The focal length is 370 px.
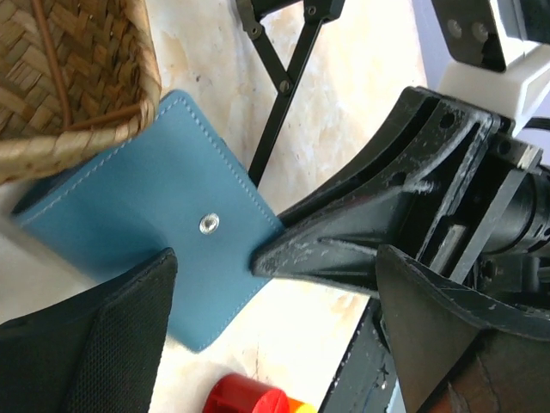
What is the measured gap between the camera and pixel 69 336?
70 millimetres

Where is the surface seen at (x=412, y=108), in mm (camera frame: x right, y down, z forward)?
(68, -48, 182)

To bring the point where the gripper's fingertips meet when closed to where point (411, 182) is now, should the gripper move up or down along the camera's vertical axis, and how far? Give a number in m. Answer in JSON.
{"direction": "up", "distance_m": 0.030}

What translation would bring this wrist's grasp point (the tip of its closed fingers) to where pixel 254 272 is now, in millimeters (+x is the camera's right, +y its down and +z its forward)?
(-11, 12, 30)

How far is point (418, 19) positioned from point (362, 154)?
0.42m

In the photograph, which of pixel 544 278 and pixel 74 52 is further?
pixel 544 278

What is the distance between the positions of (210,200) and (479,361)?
0.366 ft

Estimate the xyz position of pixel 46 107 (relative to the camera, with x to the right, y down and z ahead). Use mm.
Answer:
(-84, -36, 136)

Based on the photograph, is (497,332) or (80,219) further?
(80,219)

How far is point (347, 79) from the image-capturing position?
0.34 metres

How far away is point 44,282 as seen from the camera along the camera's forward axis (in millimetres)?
140

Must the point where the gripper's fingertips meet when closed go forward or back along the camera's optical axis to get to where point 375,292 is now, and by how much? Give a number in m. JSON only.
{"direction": "forward", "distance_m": 0.041}

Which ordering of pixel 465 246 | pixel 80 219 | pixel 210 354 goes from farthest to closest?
1. pixel 210 354
2. pixel 465 246
3. pixel 80 219

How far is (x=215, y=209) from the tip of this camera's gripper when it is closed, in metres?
0.03

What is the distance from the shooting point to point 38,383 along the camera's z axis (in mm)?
61

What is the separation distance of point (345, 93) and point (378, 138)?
0.512 ft

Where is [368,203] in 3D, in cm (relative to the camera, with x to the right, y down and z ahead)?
(4.3, -0.1, 17.0)

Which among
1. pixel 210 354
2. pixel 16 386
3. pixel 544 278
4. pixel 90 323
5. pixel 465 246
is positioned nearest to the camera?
pixel 16 386

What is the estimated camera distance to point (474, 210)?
0.560 ft

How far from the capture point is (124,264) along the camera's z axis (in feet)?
0.47

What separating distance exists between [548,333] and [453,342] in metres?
0.02

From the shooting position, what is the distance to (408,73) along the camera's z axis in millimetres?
471

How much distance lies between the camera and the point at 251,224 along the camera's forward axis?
0.17 m

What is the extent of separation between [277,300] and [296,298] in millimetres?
22

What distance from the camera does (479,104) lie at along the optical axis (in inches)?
6.74

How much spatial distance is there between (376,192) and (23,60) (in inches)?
5.84

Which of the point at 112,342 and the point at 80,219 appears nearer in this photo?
the point at 112,342
